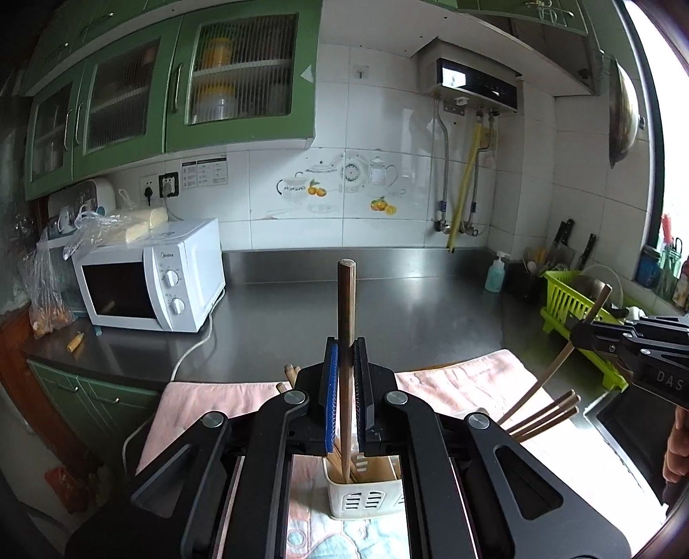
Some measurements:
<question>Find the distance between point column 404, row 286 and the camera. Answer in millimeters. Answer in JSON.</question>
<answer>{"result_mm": 966}</answer>
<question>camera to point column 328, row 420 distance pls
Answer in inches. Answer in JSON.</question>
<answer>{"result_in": 3}</answer>
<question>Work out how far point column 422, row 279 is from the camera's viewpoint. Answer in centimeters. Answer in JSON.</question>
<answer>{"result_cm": 103}</answer>
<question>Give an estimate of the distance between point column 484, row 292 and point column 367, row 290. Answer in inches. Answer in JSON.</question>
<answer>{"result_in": 18}</answer>
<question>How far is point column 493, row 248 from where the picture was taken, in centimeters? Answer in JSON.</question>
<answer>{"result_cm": 102}</answer>
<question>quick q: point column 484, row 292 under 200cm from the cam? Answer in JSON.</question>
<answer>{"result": true}</answer>
